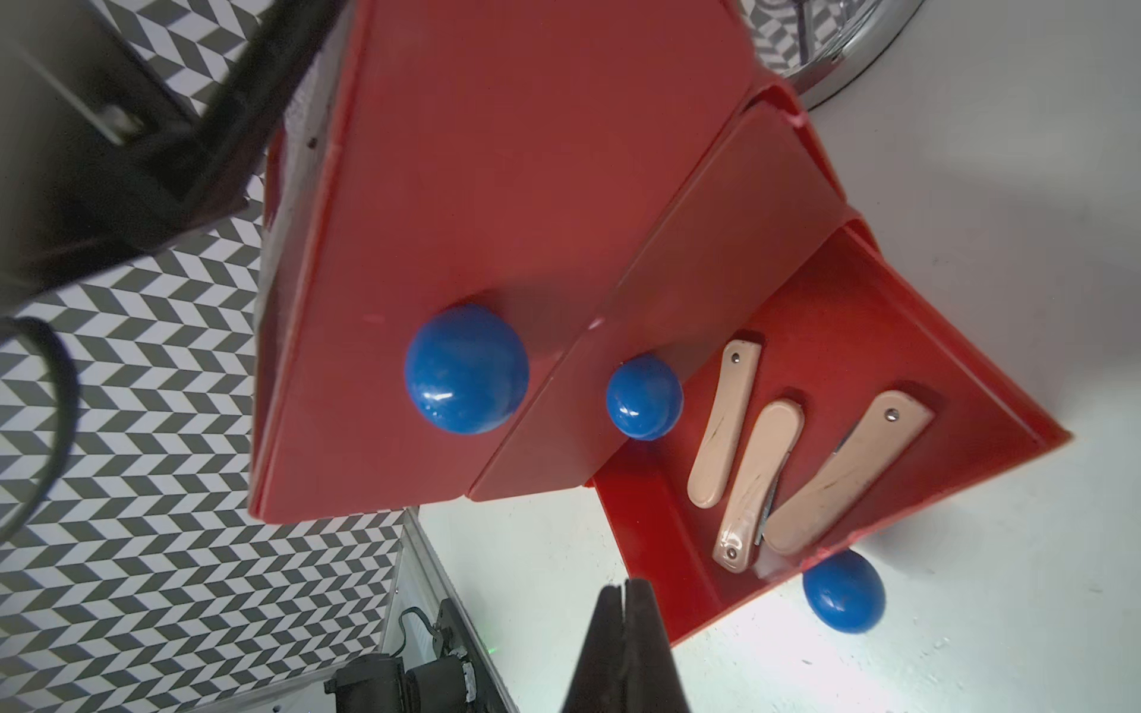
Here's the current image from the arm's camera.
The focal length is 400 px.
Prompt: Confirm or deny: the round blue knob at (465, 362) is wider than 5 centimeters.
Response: no

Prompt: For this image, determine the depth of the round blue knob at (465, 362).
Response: 9.6 centimeters

